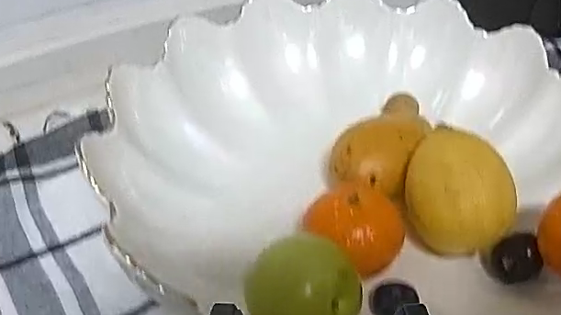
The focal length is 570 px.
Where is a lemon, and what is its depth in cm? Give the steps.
Pixel: (458, 189)
Opposite edges: (457, 256), (465, 131)
Span in pixels = √((465 − 457)² + (256 − 131)²) = 125 px
Actual span ≈ 6.0 cm
Distance = focal length × actual span / span in pixels = 570 × 6.0 / 125 = 27.4 cm
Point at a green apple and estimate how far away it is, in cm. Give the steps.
Pixel: (304, 286)
Opposite edges: (243, 284), (360, 278)
Span in pixels = √((360 − 243)² + (284 − 278)²) = 117 px
Actual span ≈ 4.7 cm
Distance = focal length × actual span / span in pixels = 570 × 4.7 / 117 = 22.9 cm
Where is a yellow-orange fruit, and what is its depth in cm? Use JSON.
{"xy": [375, 146], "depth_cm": 29.0}
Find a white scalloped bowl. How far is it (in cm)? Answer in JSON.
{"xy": [224, 105], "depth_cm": 33.9}
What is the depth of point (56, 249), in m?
0.282
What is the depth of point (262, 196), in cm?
31.2
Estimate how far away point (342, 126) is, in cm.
35.9
